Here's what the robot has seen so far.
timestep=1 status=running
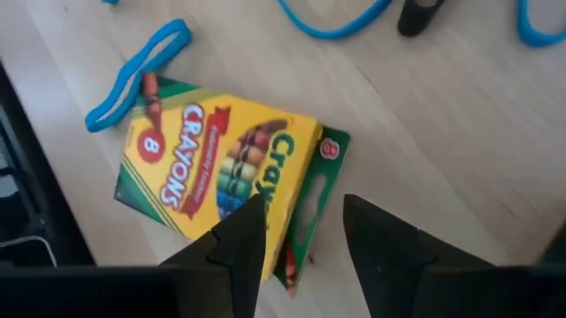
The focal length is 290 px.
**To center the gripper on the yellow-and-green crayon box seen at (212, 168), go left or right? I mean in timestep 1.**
Left.

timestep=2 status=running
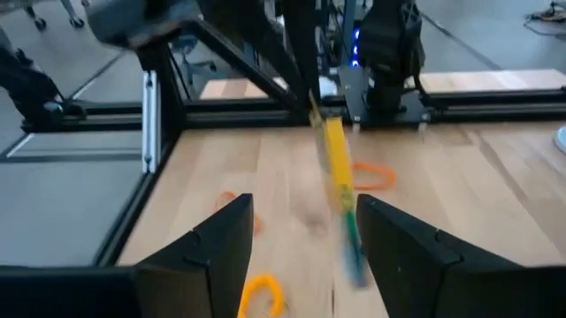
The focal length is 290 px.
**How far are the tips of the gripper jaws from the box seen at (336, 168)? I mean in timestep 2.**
About 5.7 centimetres.

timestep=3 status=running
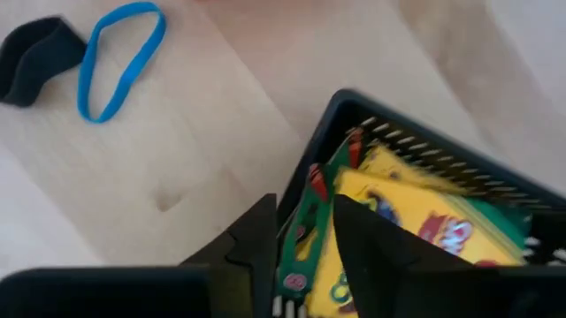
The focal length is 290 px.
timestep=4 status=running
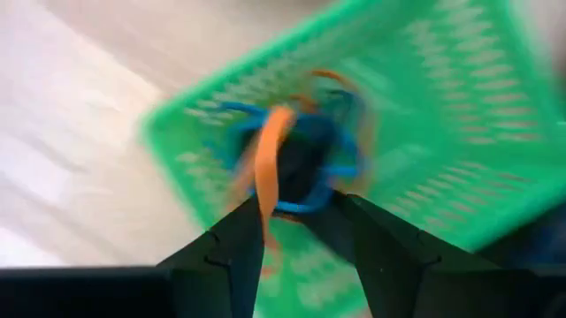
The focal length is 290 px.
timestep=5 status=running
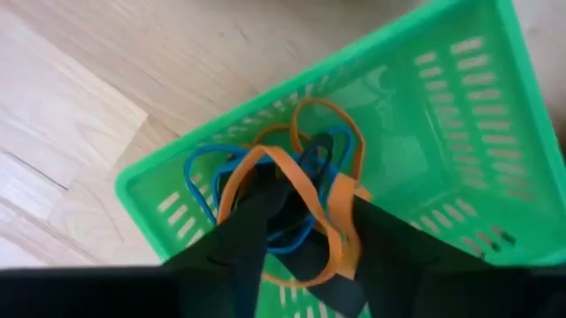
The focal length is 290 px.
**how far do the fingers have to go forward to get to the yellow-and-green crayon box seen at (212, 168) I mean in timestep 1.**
About 2.4 centimetres.

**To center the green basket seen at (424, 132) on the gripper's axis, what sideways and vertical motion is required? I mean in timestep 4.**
7.5 centimetres to the right, 0.9 centimetres up.

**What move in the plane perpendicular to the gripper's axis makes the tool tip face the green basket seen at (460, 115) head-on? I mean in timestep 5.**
7.4 centimetres to the right, 2.7 centimetres up.

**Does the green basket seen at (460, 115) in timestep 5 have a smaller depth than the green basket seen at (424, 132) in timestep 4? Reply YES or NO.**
YES.

